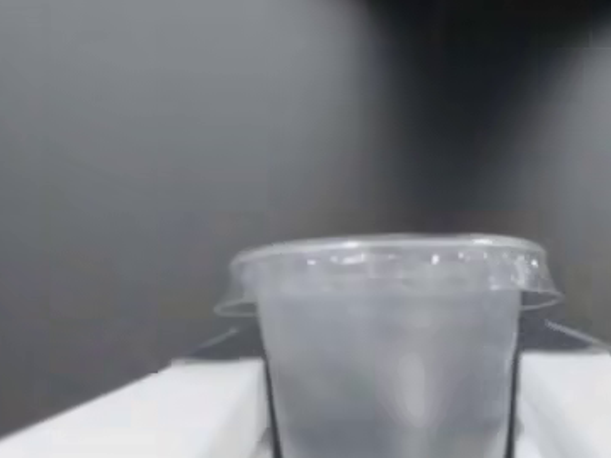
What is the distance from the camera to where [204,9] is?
1.266 feet

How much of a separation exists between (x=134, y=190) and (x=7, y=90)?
6.5cm

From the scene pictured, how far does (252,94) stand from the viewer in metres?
0.343

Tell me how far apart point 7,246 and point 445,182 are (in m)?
0.120

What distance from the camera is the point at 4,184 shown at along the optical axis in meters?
0.300

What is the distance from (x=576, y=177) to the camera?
1.034ft

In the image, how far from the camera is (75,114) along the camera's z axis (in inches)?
12.95

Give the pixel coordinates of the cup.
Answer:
[391, 396]

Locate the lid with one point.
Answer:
(392, 263)

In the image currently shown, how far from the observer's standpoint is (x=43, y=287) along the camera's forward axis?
0.892 feet

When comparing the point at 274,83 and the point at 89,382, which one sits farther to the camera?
the point at 274,83

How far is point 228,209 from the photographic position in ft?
0.969

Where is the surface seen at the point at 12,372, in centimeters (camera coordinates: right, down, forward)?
(-6.5, 3.2, 24.9)

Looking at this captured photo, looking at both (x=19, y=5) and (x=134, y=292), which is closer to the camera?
(x=134, y=292)

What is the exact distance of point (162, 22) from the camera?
14.80 inches

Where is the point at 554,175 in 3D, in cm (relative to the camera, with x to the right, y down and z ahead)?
(7.3, -1.6, 31.5)

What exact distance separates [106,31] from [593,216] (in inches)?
6.82

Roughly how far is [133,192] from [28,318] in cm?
5.1
